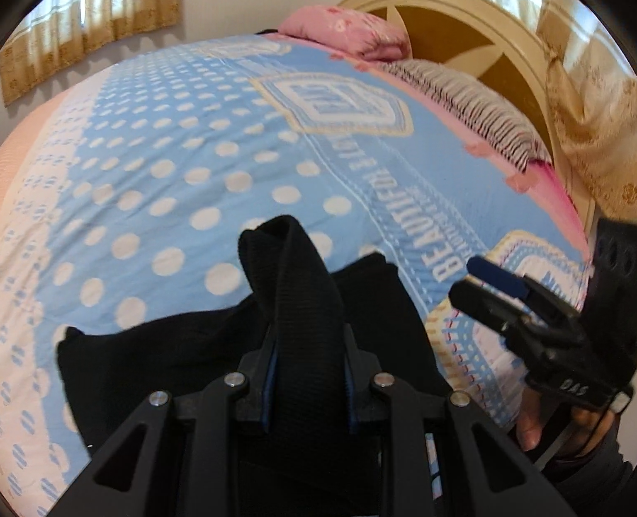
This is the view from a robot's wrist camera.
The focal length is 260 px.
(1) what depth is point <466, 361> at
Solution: 19.6 centimeters
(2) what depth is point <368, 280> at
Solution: 19.8 centimeters
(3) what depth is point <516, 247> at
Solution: 27.0 centimeters
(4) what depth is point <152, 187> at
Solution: 24.3 centimeters
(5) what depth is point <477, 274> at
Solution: 18.1 centimeters
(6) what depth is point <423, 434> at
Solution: 5.1 centimeters
